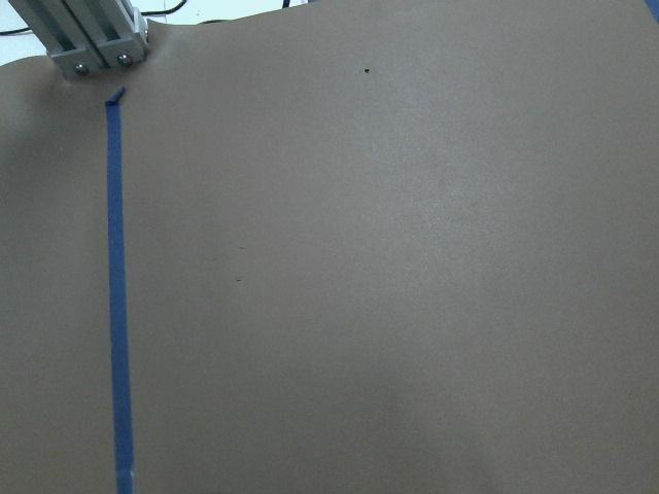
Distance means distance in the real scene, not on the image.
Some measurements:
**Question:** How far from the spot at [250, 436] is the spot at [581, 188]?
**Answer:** Around 9.6 in.

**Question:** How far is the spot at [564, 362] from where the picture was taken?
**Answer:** Around 10.1 in.

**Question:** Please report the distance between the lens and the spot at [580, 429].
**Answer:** Around 9.6 in.

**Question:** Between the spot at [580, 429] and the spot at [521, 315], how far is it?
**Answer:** Around 2.5 in.

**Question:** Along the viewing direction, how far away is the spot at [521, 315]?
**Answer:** Around 10.6 in.

